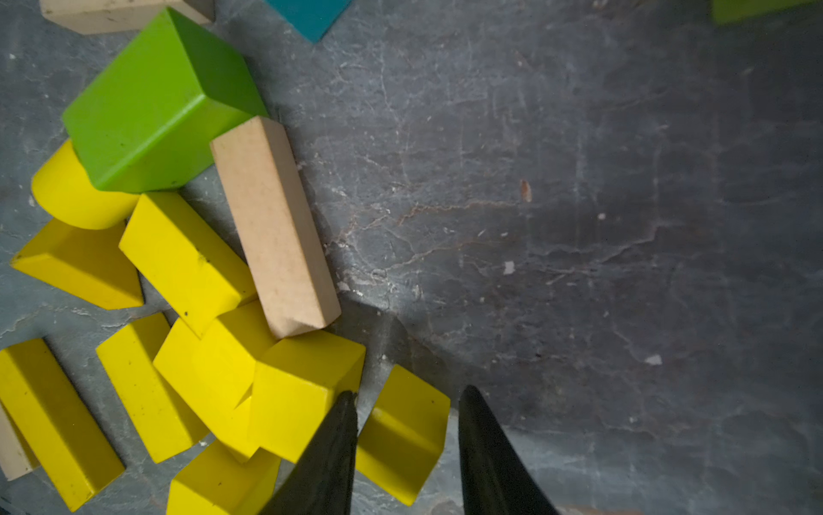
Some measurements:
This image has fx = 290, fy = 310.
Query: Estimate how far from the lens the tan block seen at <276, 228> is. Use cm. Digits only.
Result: 10.7
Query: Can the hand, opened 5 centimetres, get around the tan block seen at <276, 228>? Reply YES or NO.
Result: YES
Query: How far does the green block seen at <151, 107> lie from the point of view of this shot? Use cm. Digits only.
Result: 9.4
